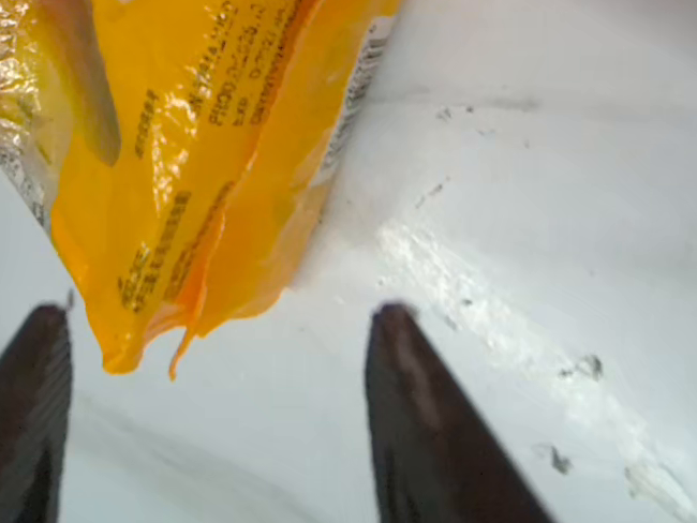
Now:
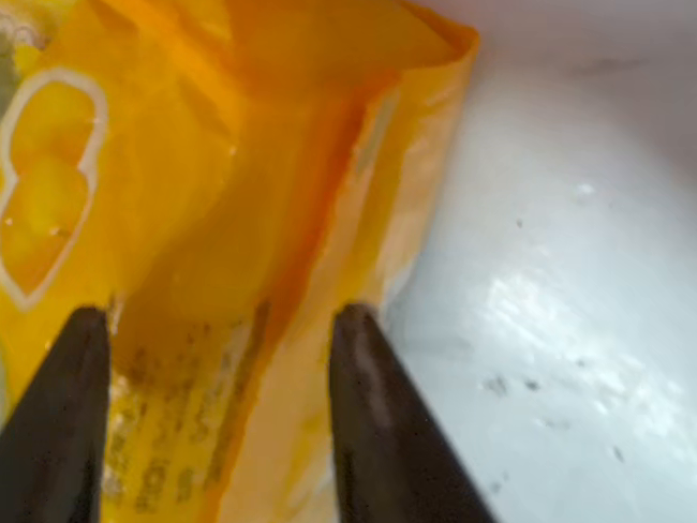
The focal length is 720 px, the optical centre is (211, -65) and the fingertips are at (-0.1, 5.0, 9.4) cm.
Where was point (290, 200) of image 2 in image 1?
out of view
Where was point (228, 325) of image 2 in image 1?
out of view
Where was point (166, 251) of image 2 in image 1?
out of view
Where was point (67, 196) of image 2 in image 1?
out of view
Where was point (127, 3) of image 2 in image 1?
out of view
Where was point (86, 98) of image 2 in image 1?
out of view
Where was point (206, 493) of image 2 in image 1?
[252, 125]
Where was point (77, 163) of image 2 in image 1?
out of view
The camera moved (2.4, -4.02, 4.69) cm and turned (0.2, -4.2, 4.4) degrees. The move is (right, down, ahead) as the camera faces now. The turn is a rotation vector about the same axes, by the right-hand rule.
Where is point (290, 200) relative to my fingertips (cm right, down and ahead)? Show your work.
Same point in image 1: out of view, so can't triangulate
Estimated depth ≈ 9.4 cm
Right of the camera ≈ 1.0 cm
Down from the camera ≈ 3.3 cm
From the fingertips = (right, down, depth) − fingertips = (1.0, 3.3, 9.4) − (-0.1, 5.0, 9.4) = (1.1, -1.7, 0.0) cm
If I closed now, would that point be between the fingertips? maybe
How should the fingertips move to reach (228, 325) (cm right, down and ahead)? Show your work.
Same point in image 1: out of view, so can't triangulate
Estimated depth ≈ 9.7 cm
Right of the camera ≈ 0.2 cm
Down from the camera ≈ 4.9 cm
From the fingertips = (right, down, depth) − fingertips = (0.2, 4.9, 9.7) − (-0.1, 5.0, 9.4) = (0.3, -0.1, 0.3) cm
If I closed now, would that point be between the fingertips? yes
